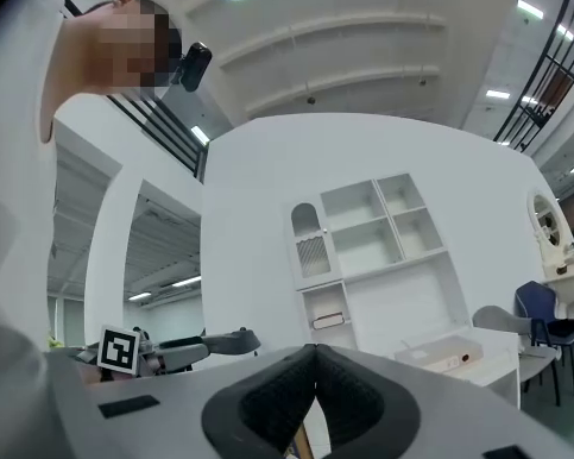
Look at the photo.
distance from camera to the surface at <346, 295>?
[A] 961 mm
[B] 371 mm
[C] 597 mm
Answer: [A] 961 mm
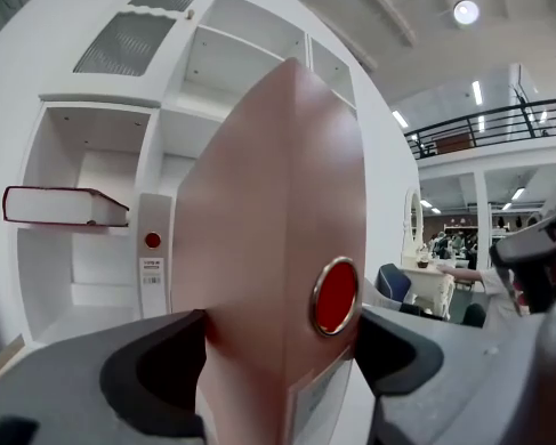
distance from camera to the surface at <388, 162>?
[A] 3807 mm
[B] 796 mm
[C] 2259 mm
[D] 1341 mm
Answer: [D] 1341 mm
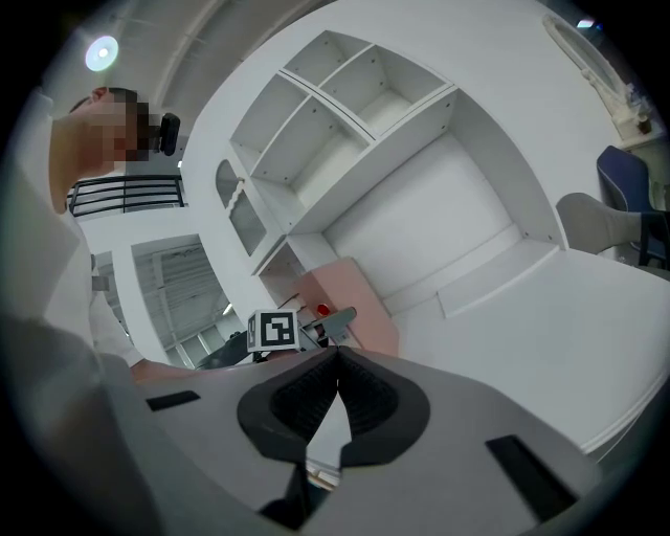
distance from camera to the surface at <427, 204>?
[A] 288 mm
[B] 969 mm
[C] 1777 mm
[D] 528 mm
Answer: [D] 528 mm
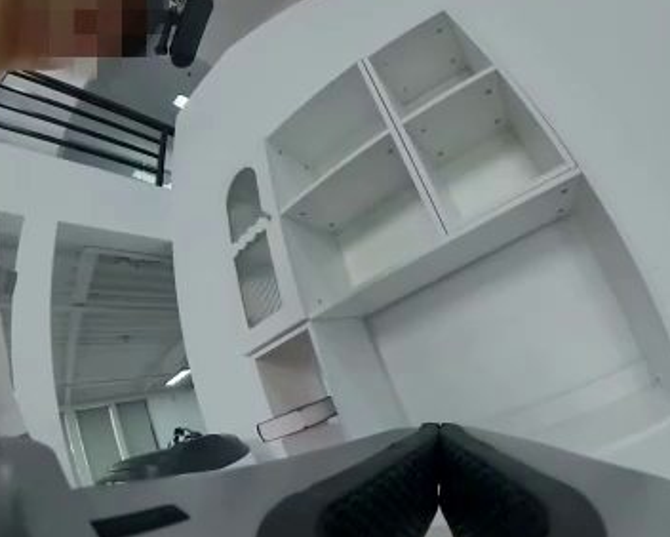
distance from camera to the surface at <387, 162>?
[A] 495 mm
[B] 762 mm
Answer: [B] 762 mm
